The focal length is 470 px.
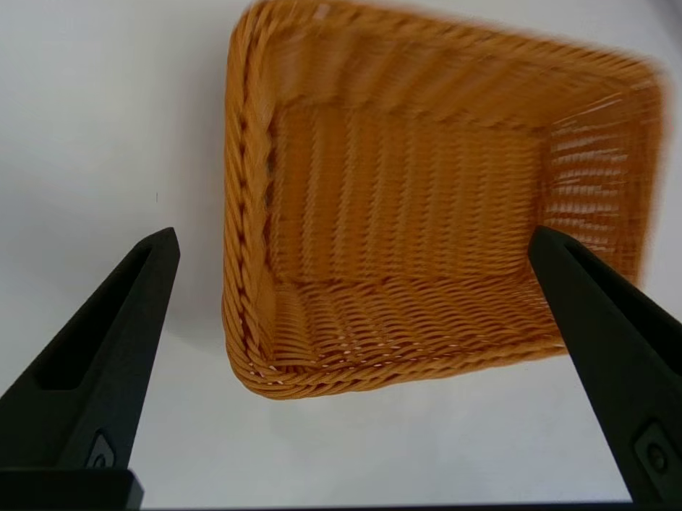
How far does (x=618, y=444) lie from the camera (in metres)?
0.09

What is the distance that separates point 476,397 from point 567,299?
1.069 ft

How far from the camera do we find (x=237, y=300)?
0.718 feet

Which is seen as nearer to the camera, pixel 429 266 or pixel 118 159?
pixel 118 159

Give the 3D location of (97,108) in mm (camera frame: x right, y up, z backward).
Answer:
(-131, 80, -247)

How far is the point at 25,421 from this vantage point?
0.07 metres

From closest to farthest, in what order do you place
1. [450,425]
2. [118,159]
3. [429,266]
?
[118,159]
[429,266]
[450,425]

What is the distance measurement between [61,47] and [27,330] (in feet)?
0.51

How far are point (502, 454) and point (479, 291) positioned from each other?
0.594 ft

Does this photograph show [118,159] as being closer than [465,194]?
Yes

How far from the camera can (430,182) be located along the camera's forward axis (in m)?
0.34

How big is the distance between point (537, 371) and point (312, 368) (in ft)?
0.88

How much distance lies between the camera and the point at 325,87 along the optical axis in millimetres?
280

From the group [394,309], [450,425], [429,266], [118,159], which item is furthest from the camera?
[450,425]

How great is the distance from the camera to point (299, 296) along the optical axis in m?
0.31

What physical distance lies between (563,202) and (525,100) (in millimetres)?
92

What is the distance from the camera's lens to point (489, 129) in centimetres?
35.0

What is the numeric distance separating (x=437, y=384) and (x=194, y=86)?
0.940 ft

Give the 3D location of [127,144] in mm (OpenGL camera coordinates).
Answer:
(-119, 62, -257)

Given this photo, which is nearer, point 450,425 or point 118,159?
point 118,159

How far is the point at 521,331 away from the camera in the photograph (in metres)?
0.32

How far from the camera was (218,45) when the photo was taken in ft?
0.87

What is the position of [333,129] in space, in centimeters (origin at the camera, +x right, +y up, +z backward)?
(-0.5, 8.1, -30.2)
